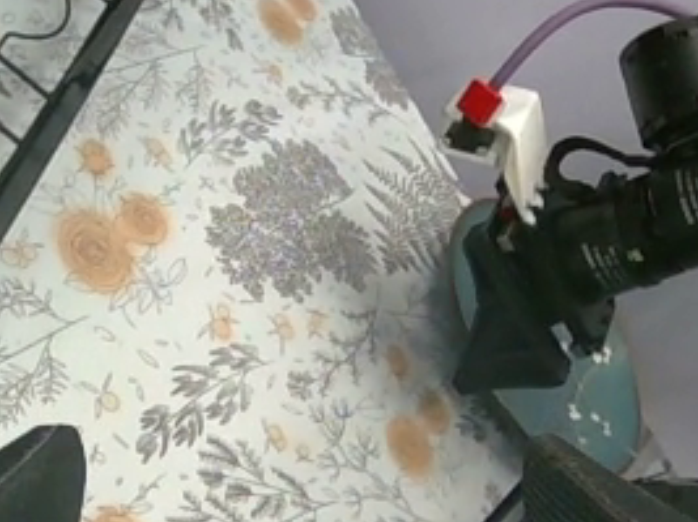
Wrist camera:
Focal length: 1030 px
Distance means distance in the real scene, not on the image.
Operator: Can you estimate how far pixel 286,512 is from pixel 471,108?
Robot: As the crow flies, pixel 471,108 to pixel 286,512 is 0.229 m.
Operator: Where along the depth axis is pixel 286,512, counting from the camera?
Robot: Pixel 286,512 sits 0.496 m from the camera.
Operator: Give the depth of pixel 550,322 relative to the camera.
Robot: The camera is separated from pixel 550,322 by 0.564 m.
